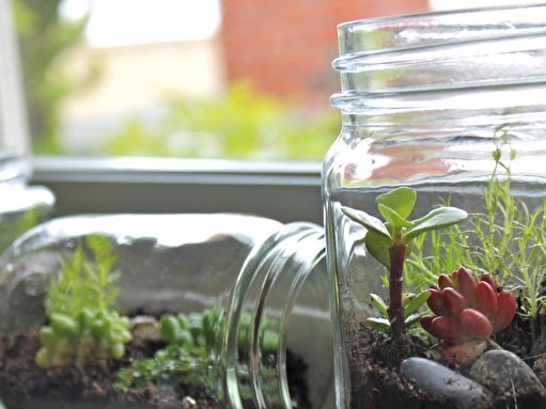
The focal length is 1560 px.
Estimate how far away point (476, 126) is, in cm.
47.3
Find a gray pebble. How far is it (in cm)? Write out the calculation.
Pixel: (445, 383)
Endpoints: (402, 362), (487, 404)
Apparent size = √((487 - 402)² + (404 - 362)²) = 95 px
Real size ≈ 2.8 cm
Depth = focal length × real size / apparent size = 1560 × 2.8 / 95 = 46.0 cm
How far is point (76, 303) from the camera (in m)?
0.59
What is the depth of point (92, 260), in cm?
60.5
